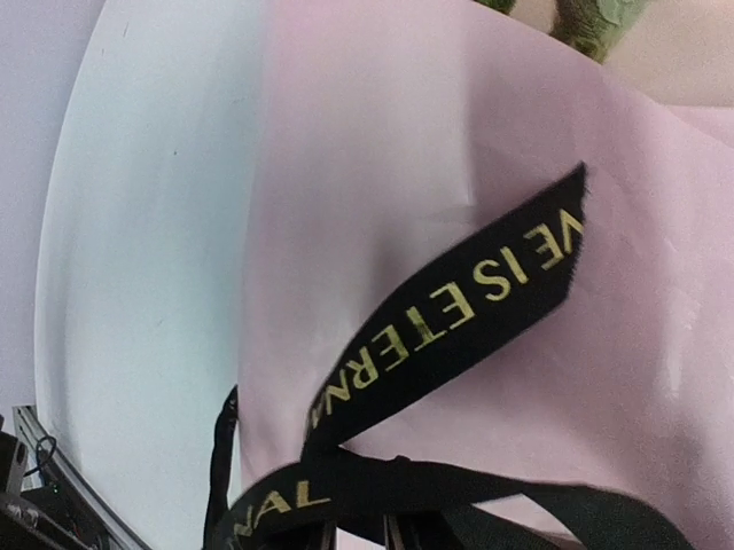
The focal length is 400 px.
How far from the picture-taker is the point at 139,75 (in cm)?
30.1

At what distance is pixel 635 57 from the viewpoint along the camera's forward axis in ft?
0.38

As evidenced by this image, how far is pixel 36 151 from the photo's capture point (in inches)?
16.05

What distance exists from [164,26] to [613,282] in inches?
15.69

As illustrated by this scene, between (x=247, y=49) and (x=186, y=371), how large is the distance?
0.21 meters

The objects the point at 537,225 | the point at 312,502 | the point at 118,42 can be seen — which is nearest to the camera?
the point at 312,502

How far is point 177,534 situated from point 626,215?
13.12 inches

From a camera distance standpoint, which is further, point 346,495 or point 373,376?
point 373,376

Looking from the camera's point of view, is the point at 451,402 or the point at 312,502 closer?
the point at 312,502

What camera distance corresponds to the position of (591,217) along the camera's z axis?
86mm

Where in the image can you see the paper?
[379,149]

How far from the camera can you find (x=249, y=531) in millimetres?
69

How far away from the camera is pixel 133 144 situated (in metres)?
0.29

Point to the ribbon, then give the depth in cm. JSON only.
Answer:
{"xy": [459, 307], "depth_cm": 9.5}

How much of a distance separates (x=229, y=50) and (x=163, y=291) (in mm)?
171

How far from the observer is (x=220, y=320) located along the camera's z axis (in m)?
0.21

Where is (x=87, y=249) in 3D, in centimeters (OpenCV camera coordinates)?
(-26.1, -2.6, 31.9)

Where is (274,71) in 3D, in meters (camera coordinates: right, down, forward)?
(-0.047, -0.115, 0.199)

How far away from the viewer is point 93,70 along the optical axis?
1.255 ft
